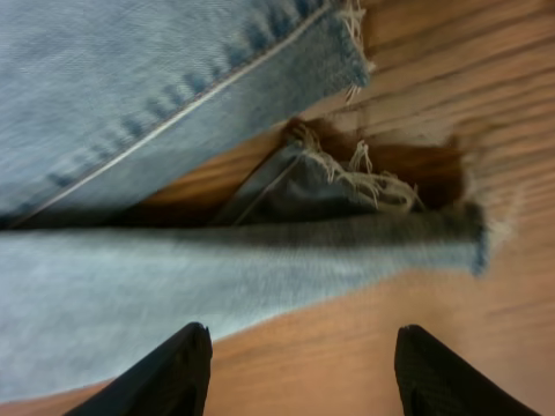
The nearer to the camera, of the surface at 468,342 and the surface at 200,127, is the surface at 200,127.
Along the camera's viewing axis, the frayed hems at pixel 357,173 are 0.14 m out.
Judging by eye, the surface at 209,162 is 0.15 m from the camera.
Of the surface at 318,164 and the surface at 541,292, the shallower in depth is the surface at 318,164.
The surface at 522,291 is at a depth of 0.18 m.
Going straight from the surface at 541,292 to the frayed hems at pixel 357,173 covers 0.12 m.
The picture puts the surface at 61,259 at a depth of 0.20 m.
